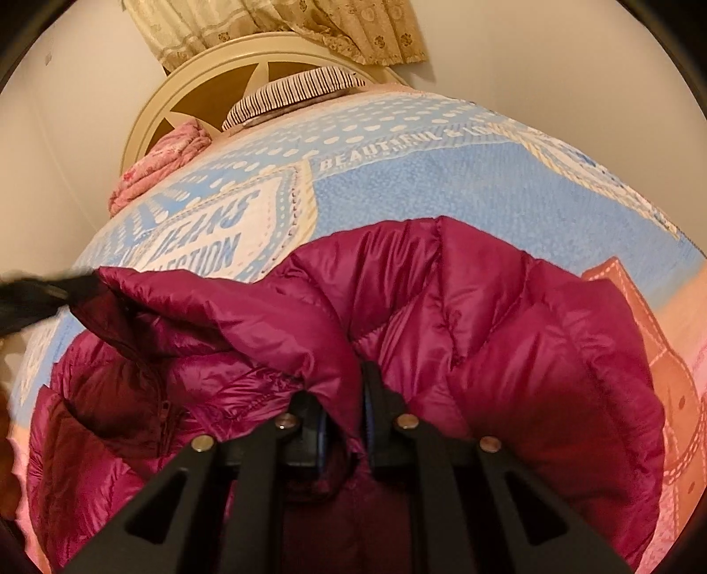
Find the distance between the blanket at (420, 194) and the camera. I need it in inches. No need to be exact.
8 inches

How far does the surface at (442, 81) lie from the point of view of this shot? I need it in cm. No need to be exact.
104 centimeters

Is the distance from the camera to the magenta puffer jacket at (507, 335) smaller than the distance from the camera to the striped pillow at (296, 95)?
yes

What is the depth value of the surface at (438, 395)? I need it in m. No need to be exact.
0.09 meters

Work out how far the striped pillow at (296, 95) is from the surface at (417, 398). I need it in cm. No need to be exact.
117 centimeters

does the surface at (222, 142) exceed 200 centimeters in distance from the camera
no

